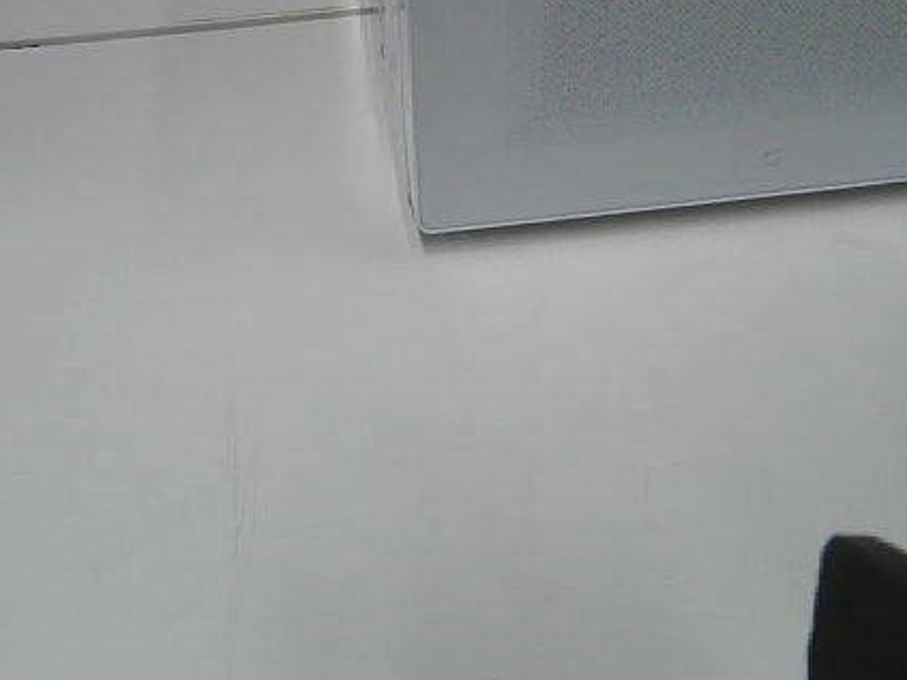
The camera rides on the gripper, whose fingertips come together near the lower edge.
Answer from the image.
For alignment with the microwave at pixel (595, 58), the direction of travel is right.
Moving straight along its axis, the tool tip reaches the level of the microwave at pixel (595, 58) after 14.8 inches.
